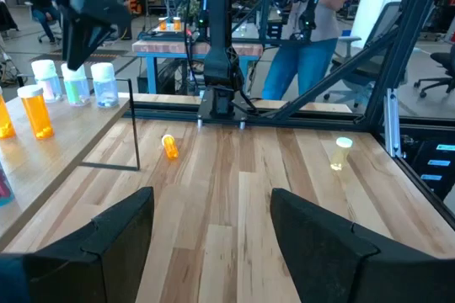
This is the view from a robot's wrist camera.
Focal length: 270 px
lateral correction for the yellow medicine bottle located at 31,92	left
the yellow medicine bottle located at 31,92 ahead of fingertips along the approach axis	22.4 cm
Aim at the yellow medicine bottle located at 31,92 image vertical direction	up
